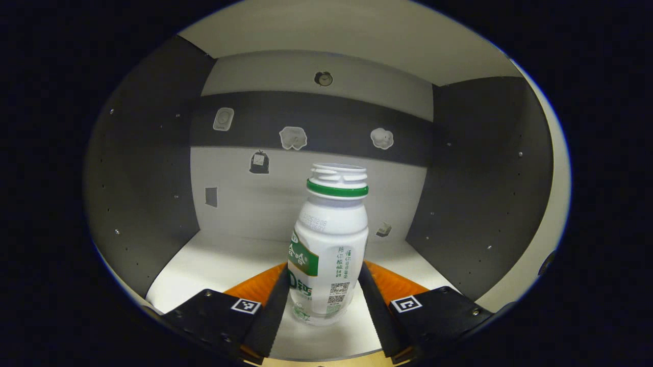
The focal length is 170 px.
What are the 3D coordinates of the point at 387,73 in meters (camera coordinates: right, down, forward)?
(0.131, -0.270, 0.245)

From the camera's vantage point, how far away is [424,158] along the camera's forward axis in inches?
12.27

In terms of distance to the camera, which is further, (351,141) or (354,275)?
(351,141)

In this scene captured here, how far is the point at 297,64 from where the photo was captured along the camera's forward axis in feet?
0.726

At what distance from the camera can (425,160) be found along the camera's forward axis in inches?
12.33

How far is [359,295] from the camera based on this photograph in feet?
0.634

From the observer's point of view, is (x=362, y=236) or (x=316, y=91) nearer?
(x=362, y=236)

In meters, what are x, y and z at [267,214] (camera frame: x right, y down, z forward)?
(-0.113, 0.062, 0.300)

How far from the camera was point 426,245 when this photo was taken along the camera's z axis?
291 mm

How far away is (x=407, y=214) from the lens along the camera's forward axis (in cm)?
34.8

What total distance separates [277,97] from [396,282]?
325mm

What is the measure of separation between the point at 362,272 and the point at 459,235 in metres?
0.232

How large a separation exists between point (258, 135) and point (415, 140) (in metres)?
0.311

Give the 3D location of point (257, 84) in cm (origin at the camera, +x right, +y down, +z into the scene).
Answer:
(-12.4, -21.0, 22.4)

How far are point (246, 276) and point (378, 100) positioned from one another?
426mm

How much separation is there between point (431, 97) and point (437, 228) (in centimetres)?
33.9

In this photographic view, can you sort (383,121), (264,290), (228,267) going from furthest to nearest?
(383,121)
(228,267)
(264,290)

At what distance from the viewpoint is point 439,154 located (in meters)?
0.280

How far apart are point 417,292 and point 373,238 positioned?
298 mm

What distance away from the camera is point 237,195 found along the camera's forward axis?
28.1 cm

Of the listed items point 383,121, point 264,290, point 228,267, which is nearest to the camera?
point 264,290

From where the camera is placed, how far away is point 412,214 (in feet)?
1.152

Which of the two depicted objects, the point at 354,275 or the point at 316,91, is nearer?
the point at 354,275
